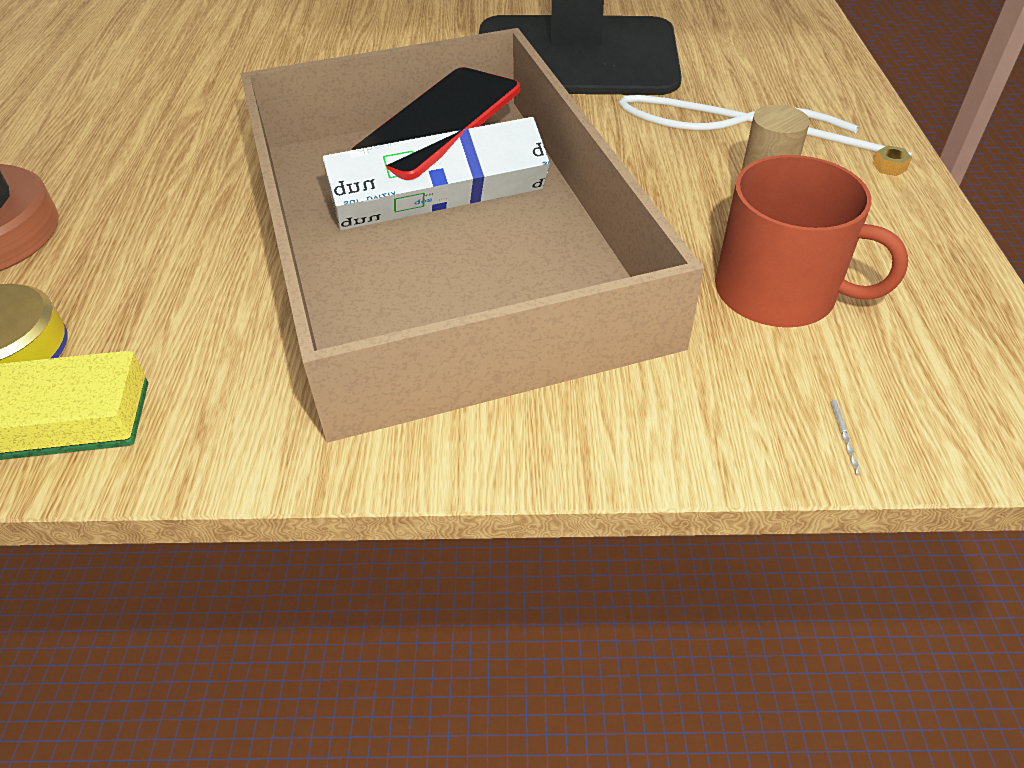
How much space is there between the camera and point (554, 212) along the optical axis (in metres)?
0.693

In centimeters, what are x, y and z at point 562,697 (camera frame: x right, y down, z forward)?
(8.0, 49.9, 129.3)

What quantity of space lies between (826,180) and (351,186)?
363 millimetres

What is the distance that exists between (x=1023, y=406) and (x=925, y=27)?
9.537 feet

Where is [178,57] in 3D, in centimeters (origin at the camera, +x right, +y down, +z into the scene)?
(-37.3, -36.5, 90.9)

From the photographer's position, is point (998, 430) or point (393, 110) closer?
point (998, 430)

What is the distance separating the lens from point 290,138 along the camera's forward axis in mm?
771

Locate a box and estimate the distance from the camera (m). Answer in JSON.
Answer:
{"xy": [445, 182], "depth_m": 0.663}

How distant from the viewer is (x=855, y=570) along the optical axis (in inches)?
56.56

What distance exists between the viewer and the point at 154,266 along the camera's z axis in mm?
657

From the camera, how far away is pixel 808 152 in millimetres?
754

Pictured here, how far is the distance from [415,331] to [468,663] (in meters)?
0.975

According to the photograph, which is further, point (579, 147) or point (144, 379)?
point (579, 147)

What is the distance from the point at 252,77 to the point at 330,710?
38.29 inches

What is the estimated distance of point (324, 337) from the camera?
0.593 m

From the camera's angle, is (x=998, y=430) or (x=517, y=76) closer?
(x=998, y=430)

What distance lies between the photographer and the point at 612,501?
49.5 centimetres

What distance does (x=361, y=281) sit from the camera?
25.01 inches
